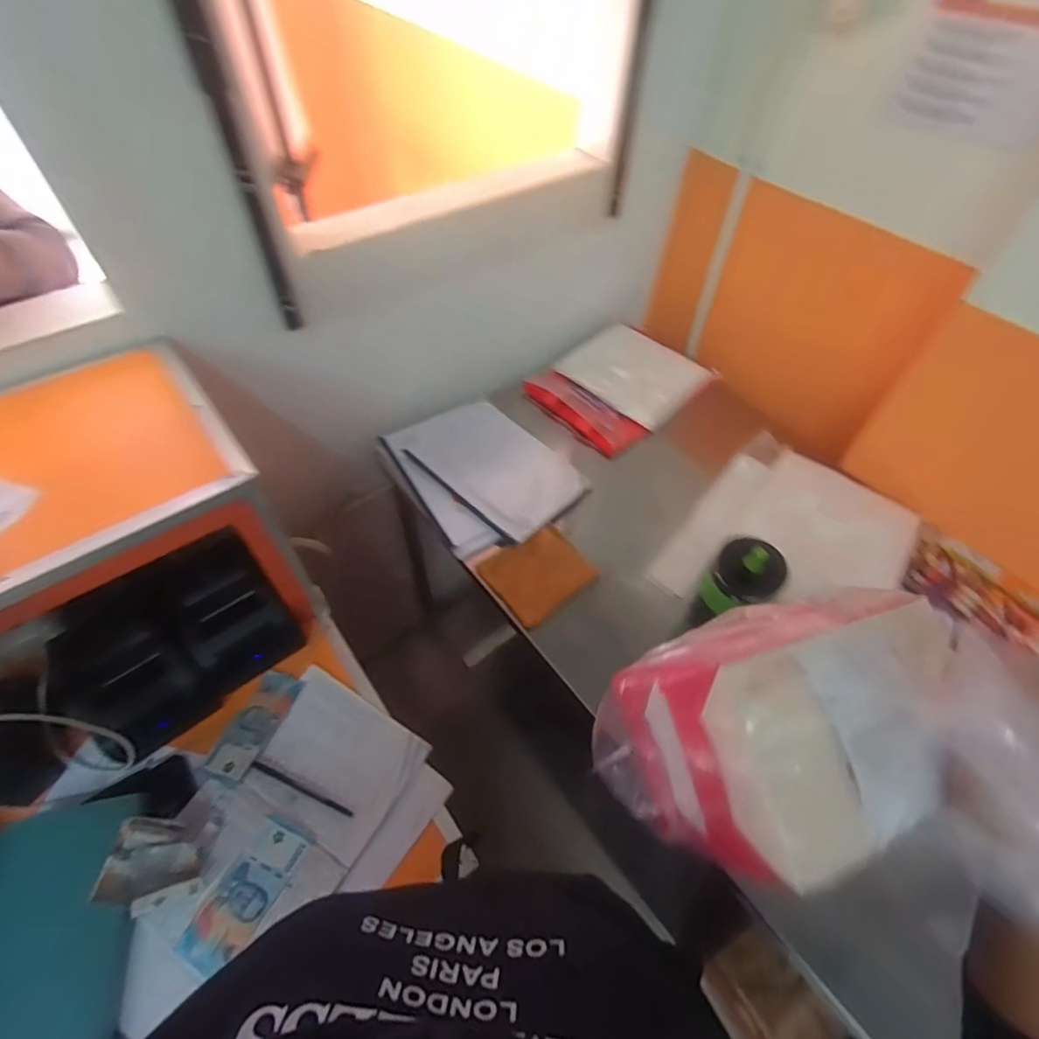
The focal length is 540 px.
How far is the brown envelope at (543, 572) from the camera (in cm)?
87.3
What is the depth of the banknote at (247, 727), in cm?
71.7
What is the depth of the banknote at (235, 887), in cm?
61.0
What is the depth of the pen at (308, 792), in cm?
67.4
